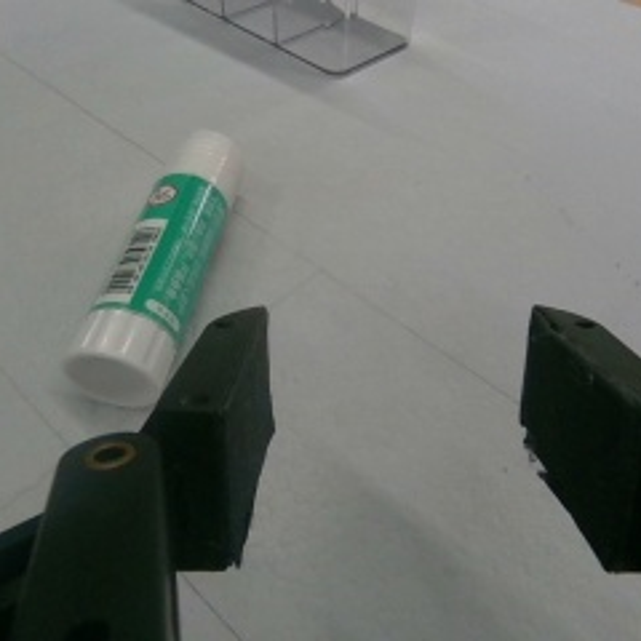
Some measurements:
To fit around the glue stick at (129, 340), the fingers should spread 2.2 cm.
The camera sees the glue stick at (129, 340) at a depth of 14.3 cm.
